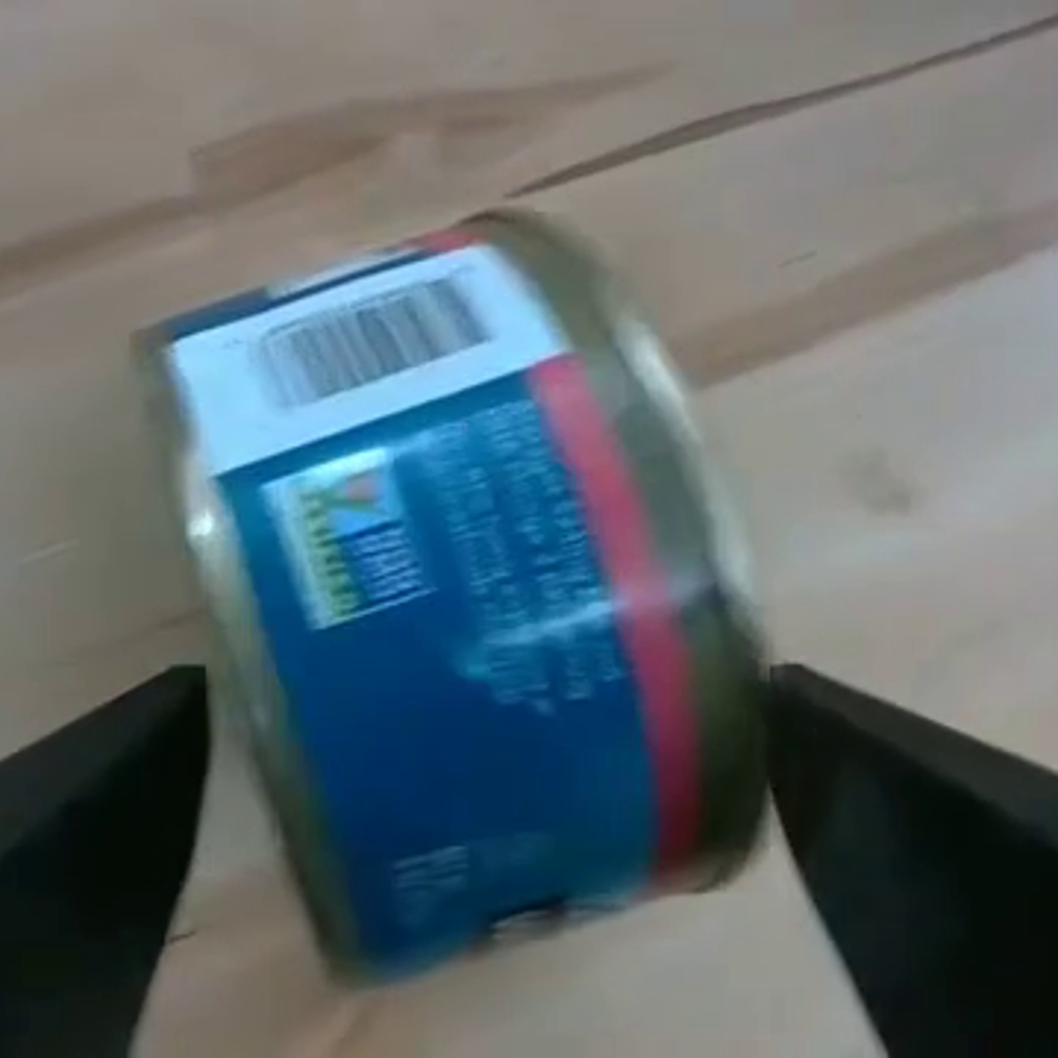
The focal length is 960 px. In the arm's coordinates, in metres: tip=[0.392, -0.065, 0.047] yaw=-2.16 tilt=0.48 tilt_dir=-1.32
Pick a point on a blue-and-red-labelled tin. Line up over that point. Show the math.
Blue-and-red-labelled tin: at (462, 530)
Where the gripper would land: (489, 704)
Gap right in the picture ≈ -0.014 m
Gap up in the picture ≈ 0.019 m
Picture right, in the arm's axes = (cos(yaw), sin(yaw)) = (cos(-2.16), sin(-2.16)) = (-0.556, -0.831)
Picture up, in the arm's axes = (-sin(yaw), cos(yaw)) = (0.831, -0.556)
Move = gap right × picture right + gap up × picture up = -0.014 × (-0.556, -0.831) + 0.019 × (0.831, -0.556) = (0.024, 0.001) m
New position = tip + move = (0.392, -0.065) + (0.024, 0.001) = (0.416, -0.064) m
Length of the move = √(0.024² + 0.001²) = 0.024 m
Lined up to begin with (within 0.02 m)? 0.024 ≥ 0.02, so no
